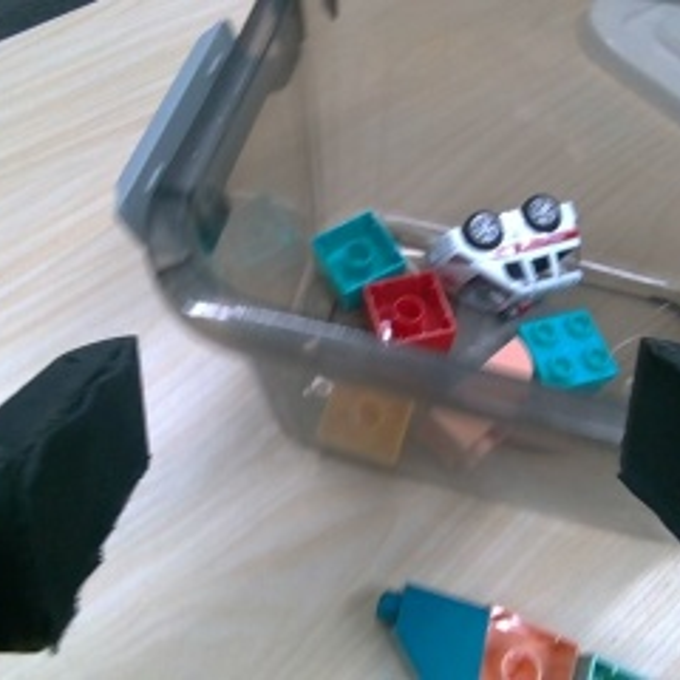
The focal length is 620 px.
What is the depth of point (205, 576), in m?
0.235
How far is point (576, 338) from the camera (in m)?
0.258
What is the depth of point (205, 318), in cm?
13.9
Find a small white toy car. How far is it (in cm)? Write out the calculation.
Pixel: (505, 259)
Endpoints: (448, 291), (577, 220)
Apparent span = √((577 − 448)² + (291 − 220)²) = 147 px
Real span ≈ 6.2 cm
Depth = focal length × real span / apparent span = 620 × 6.2 / 147 = 26.1 cm
